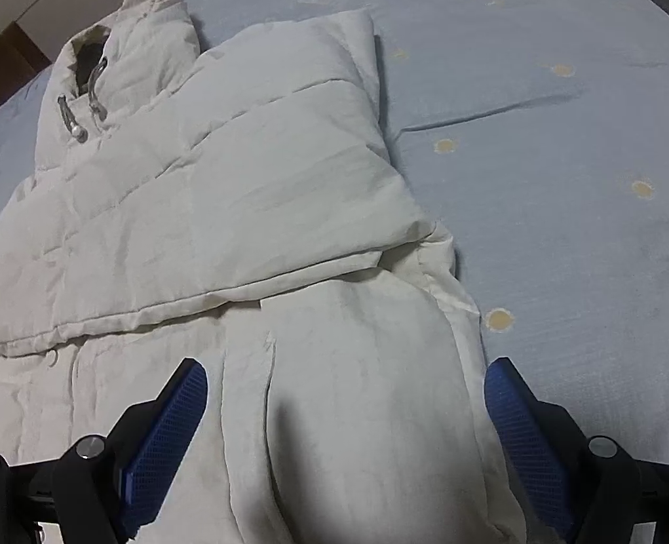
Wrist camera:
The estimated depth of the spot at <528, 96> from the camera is twenty-three centimetres.
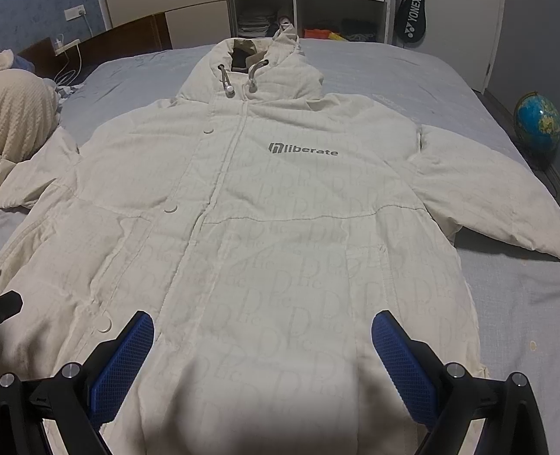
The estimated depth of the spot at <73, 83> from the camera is eighty-eight centimetres.
